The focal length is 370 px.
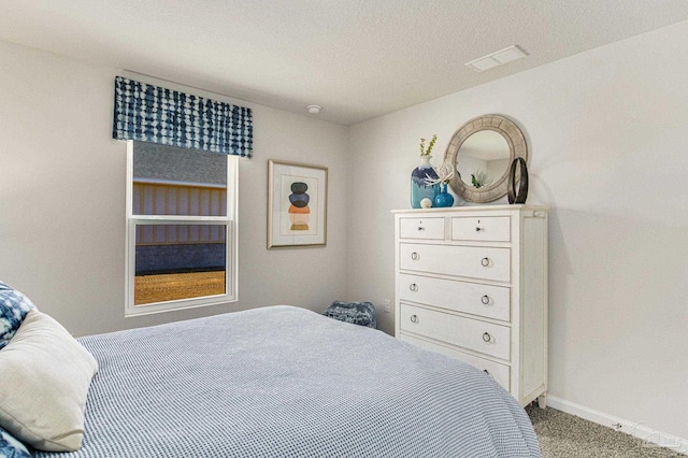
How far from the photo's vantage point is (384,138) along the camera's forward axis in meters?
3.85

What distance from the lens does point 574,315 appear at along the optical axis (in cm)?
251

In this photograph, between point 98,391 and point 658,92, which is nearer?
point 98,391

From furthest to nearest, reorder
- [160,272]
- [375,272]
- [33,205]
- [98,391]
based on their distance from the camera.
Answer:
1. [375,272]
2. [160,272]
3. [33,205]
4. [98,391]

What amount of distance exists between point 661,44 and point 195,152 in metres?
3.34

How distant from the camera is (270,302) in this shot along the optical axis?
3619 millimetres

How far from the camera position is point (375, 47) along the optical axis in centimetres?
241

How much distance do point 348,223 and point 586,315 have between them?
2.44 m

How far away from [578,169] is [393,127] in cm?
176

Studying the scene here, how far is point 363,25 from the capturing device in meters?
2.15

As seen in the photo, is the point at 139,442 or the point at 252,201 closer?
the point at 139,442

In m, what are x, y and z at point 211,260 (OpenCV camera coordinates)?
(-1.19, 0.28, 3.36)

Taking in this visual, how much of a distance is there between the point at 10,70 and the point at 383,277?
3300 mm

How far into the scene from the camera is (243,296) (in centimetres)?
344

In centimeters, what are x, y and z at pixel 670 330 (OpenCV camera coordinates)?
(186, 58, 214)

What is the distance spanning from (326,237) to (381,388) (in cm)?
289

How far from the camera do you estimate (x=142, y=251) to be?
2998 mm

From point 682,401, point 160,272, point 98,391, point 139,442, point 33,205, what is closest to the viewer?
point 139,442

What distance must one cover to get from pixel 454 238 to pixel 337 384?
169 cm

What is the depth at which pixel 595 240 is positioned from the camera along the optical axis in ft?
7.97

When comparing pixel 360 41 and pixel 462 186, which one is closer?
pixel 360 41

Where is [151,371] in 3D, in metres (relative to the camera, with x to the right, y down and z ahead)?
(-0.71, 0.52, 1.38)

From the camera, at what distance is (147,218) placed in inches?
117
